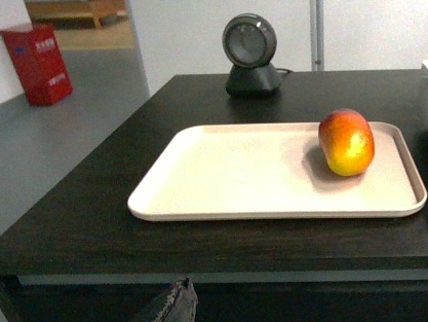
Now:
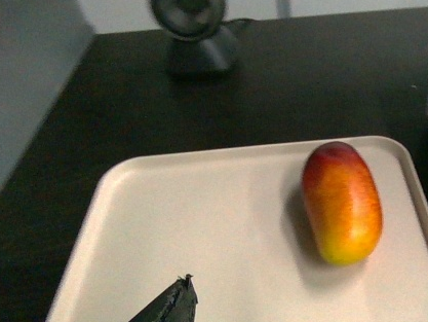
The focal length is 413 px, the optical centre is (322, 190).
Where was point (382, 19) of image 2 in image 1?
[392, 73]
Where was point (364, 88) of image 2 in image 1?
[373, 105]
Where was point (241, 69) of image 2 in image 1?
[282, 93]
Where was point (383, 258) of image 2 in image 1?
[374, 179]
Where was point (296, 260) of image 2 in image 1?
[310, 177]
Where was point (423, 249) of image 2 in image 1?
[404, 176]
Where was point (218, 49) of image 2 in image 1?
[267, 76]
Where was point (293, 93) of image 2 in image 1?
[319, 105]
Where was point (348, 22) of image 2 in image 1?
[366, 73]
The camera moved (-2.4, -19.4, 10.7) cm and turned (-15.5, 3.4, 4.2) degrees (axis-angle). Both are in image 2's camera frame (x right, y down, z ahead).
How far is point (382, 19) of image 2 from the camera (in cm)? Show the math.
Same point in image 1: (392, 73)
Lens distortion: small
With the camera's turn undone = (392, 73) rotated by (15.5, -3.4, -4.2) degrees = (360, -64)
Disparity in y = -64 - 19 = -83 px
Pixels from centre = -64 - 190 = -254 px
Depth = (focal length · move down - pixels from centre · move ahead) / disparity = (413 · (-19.4) - (-254) · 10.7) / (-83) = (-8012.2 - (-2717.8)) / (-83) = -5294.4 / (-83) = 63.8 cm
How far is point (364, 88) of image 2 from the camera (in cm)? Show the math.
Same point in image 1: (373, 105)
Lens distortion: small
With the camera's turn undone = (373, 105) rotated by (15.5, -3.4, -4.2) degrees = (341, -24)
Disparity in y = -24 - 88 = -112 px
Pixels from centre = -24 - 190 = -214 px
Depth = (focal length · move down - pixels from centre · move ahead) / disparity = (413 · (-19.4) - (-214) · 10.7) / (-112) = (-8012.2 - (-2289.8)) / (-112) = -5722.4 / (-112) = 51.1 cm
